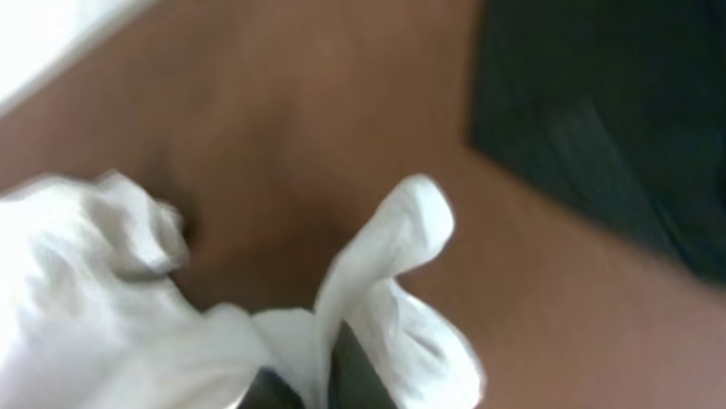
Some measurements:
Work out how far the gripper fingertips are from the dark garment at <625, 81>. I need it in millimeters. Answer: 213
